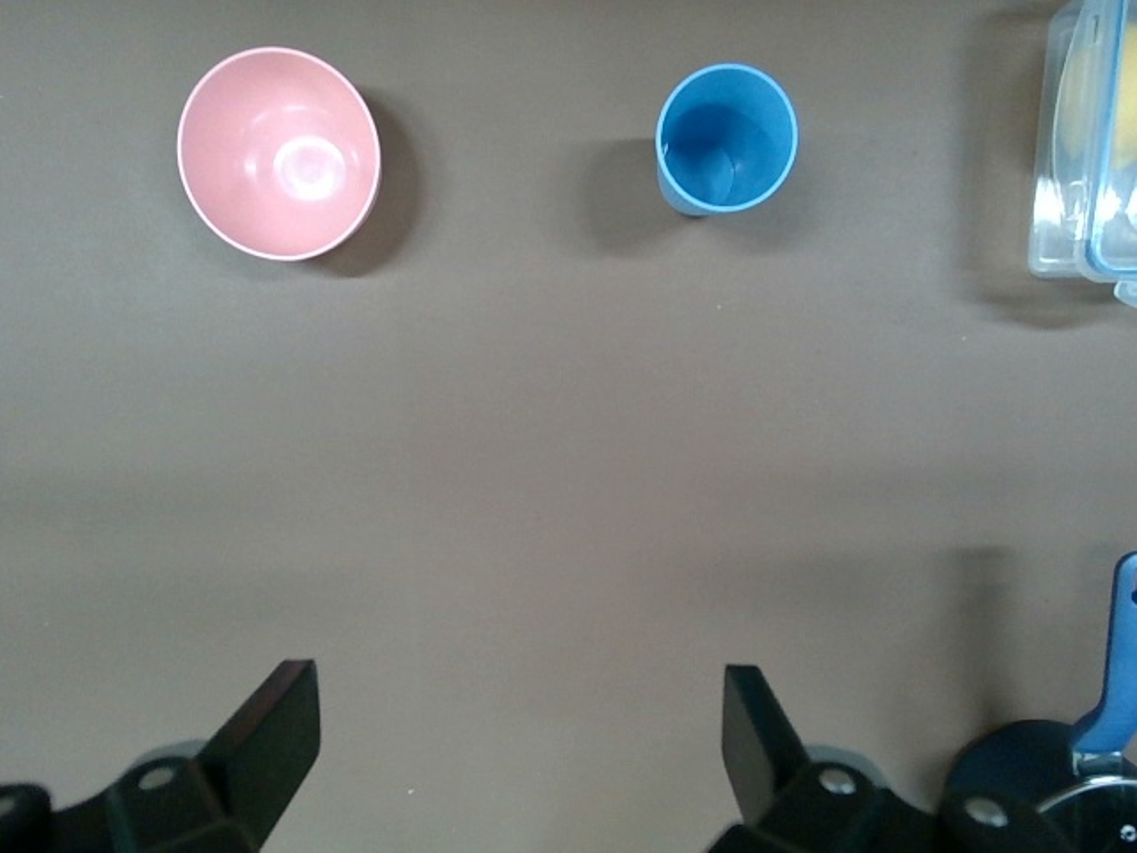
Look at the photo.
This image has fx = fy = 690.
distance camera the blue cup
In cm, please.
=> ~46.4 centimeters.
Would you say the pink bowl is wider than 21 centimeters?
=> No.
